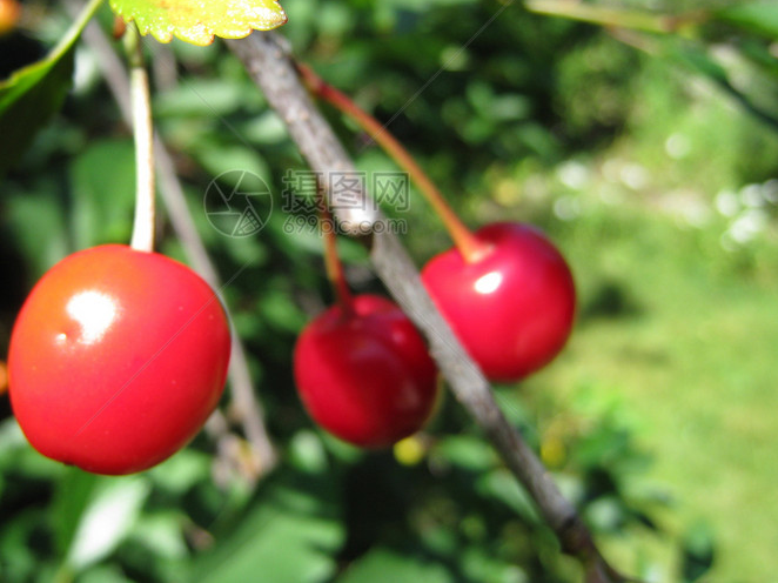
Q: what depth is the cherry stem at (141, 143) at
A: 8.3 centimeters
